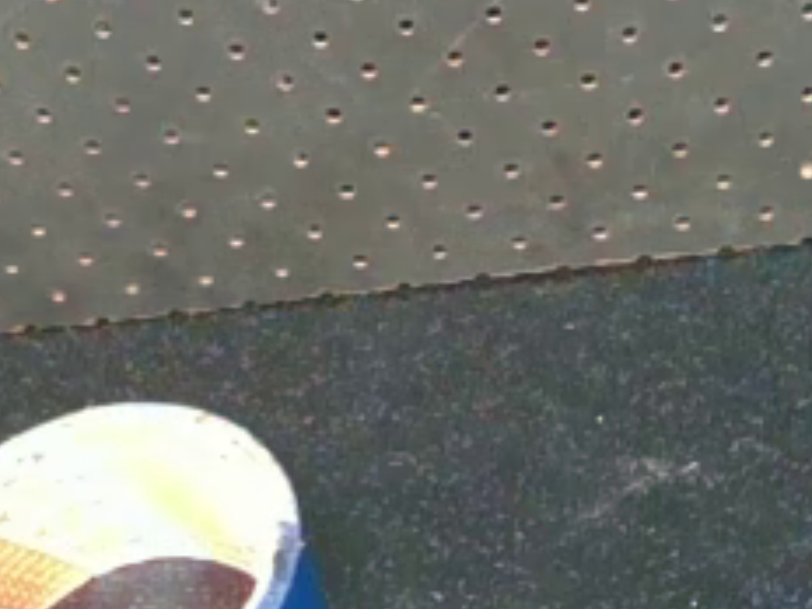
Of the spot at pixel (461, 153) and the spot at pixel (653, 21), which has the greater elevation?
The spot at pixel (653, 21).
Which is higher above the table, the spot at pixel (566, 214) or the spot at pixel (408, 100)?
The spot at pixel (408, 100).
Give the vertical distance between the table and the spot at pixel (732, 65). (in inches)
2.5 in.
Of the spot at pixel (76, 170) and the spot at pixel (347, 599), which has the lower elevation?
The spot at pixel (347, 599).
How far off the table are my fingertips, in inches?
6.0 in.
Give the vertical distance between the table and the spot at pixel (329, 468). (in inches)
0.0 in.
